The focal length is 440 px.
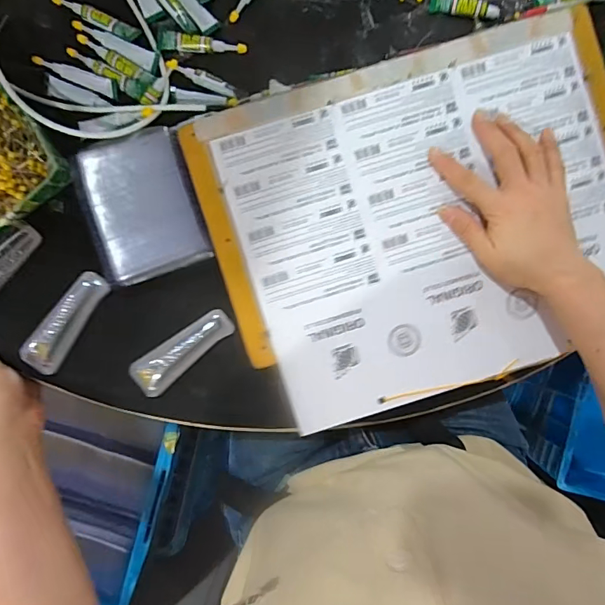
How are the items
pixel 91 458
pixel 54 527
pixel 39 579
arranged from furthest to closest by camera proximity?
1. pixel 91 458
2. pixel 54 527
3. pixel 39 579

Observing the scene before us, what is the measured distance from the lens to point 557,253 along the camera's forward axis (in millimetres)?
355

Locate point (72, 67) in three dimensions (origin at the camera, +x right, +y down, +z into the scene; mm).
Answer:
(-216, -223, 440)

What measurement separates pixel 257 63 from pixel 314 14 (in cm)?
7.7

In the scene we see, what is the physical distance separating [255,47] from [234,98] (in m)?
0.058

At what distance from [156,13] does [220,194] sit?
0.199 meters

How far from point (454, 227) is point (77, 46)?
39.4cm

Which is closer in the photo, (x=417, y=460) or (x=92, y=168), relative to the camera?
(x=417, y=460)

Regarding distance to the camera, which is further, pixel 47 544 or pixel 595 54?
pixel 595 54

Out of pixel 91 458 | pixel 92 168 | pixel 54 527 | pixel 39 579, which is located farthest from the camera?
pixel 91 458

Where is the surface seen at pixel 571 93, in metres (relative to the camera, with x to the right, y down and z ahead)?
(0.246, -0.190, 0.395)

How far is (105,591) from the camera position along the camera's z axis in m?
0.604

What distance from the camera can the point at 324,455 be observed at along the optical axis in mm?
465

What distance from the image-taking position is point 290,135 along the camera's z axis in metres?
0.402

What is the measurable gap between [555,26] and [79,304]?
51.0 cm

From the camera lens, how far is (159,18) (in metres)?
0.444

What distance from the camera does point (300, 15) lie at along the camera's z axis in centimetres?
44.4

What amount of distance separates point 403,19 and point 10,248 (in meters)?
0.444

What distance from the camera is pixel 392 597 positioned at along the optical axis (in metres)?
0.199

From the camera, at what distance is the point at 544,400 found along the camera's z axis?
0.714m

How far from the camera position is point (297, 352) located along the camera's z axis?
0.397 meters

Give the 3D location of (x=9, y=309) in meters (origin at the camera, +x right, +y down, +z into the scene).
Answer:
(-0.280, 0.008, 0.443)

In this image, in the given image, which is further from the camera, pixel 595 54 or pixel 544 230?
pixel 595 54
